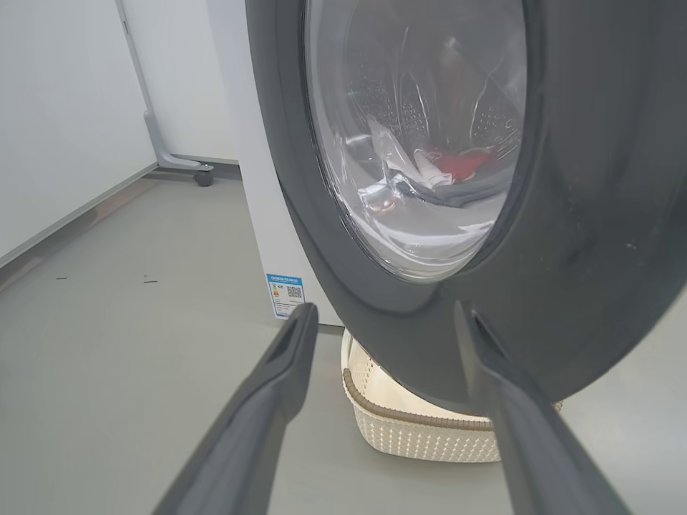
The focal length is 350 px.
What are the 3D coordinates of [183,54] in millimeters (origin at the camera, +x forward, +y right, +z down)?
(767, -341, -437)

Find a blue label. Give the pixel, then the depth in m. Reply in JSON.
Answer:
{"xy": [285, 291], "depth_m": 0.540}

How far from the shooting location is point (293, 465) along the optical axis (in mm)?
432

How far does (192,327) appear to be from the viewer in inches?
23.59

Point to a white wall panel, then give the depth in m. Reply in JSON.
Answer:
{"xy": [8, 144], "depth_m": 0.647}

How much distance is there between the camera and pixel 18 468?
17.02 inches

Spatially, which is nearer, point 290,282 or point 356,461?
point 356,461

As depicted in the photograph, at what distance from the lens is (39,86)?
0.662m

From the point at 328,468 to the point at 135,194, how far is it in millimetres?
812

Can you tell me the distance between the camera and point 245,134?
1.311 ft

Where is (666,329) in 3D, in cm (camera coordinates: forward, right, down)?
(57.3, 58.8, 13.3)

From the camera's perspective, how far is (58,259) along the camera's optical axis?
729 millimetres

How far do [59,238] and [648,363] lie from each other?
1.149 metres

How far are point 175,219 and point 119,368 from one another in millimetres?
386

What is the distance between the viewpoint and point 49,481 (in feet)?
1.387

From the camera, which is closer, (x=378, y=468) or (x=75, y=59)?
(x=378, y=468)

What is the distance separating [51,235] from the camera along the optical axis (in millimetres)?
795

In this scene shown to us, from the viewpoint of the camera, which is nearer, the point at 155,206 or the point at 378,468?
the point at 378,468

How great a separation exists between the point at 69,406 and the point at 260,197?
37.9 cm
